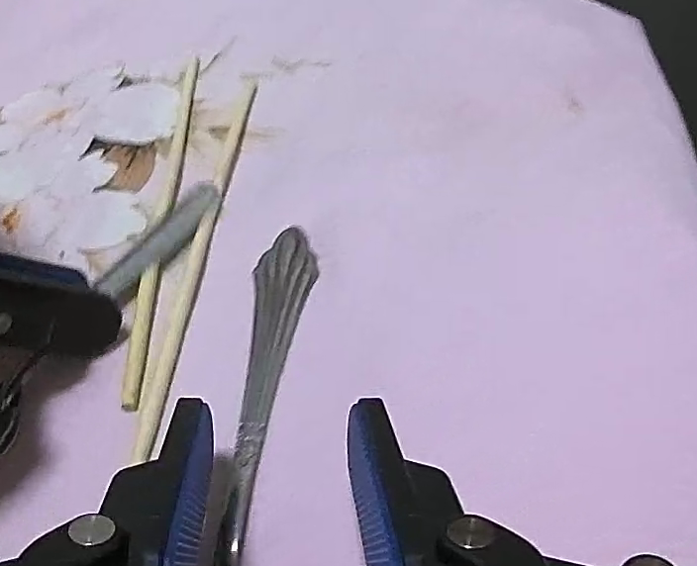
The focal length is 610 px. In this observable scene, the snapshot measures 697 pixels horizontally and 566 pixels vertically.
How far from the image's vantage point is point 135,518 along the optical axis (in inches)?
3.08

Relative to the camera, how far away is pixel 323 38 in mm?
301

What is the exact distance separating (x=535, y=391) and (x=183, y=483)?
0.100 meters

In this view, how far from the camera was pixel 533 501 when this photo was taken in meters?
0.133

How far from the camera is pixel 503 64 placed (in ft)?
0.950

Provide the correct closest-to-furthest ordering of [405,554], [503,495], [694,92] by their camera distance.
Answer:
1. [405,554]
2. [503,495]
3. [694,92]

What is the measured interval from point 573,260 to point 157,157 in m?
0.157

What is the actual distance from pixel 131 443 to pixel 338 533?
5.5cm

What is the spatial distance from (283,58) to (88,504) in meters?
0.227

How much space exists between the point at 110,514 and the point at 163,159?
0.170m

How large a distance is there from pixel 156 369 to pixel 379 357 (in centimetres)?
6.0

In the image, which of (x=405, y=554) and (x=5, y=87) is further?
(x=5, y=87)

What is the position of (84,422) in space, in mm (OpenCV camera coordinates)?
(-67, 36, 143)

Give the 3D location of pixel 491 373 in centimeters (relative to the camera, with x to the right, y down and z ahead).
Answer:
(3.8, 2.4, 15.9)

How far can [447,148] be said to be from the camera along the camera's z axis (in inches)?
9.16

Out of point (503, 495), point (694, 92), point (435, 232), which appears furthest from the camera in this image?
point (694, 92)

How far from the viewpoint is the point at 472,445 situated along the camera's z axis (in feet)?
0.472

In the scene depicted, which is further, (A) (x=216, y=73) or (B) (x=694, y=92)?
(B) (x=694, y=92)

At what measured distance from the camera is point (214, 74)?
0.886 ft

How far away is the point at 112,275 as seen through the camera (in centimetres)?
17.6

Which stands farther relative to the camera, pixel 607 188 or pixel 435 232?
pixel 607 188

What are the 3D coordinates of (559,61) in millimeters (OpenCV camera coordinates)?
(116, -116, 298)

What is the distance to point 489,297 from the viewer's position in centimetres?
17.8
